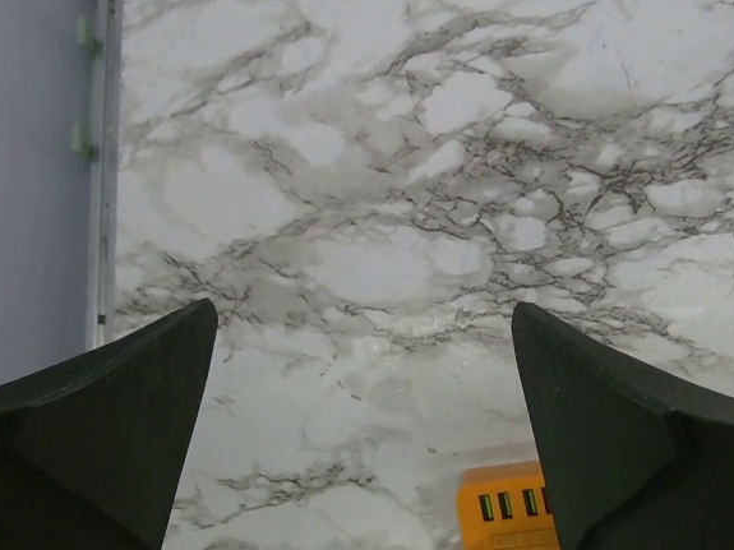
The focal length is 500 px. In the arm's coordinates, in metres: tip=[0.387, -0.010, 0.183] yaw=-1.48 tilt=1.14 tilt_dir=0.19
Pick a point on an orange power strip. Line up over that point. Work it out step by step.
Orange power strip: at (504, 514)
Spot straight below the gripper: (434, 347)
Error right in the image ~ 0.037 m
Error up in the image ~ -0.085 m
Image right, in the arm's axes = (cos(yaw), sin(yaw)) = (cos(-1.48), sin(-1.48)) = (0.091, -0.996)
Image up, in the arm's axes = (-sin(yaw), cos(yaw)) = (0.996, 0.091)
Move = error right * image right + error up * image up = 0.037 * (0.091, -0.996) + (-0.085) * (0.996, 0.091) = (-0.081, -0.045) m
Target = tip + move = (0.387, -0.010) + (-0.081, -0.045) = (0.306, -0.055) m
Distance to move = sqrt((-0.081)**2 + (-0.045)**2) = 0.093 m
Lined up before moving (within 0.02 m)? 0.093 >= 0.02, so no
